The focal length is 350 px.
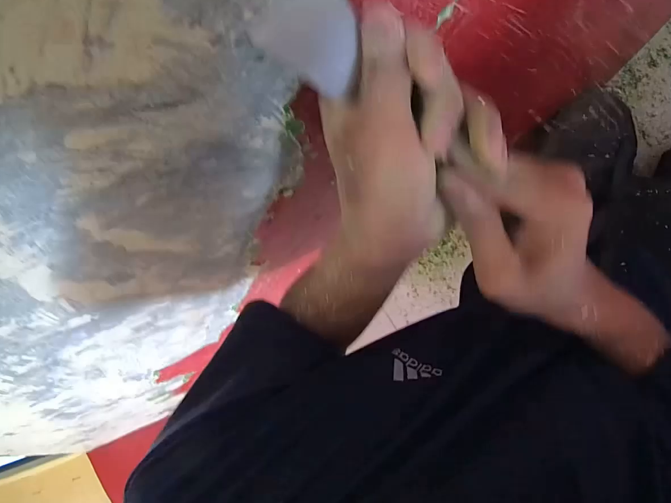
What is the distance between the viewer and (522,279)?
0.502 ft

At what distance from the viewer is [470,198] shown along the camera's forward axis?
0.502ft

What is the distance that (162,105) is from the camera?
0.131 meters

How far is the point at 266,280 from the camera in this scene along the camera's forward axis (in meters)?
0.450

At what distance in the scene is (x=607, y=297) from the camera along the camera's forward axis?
179 millimetres

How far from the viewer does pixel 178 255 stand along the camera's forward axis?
256 mm

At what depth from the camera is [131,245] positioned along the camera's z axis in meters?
0.207
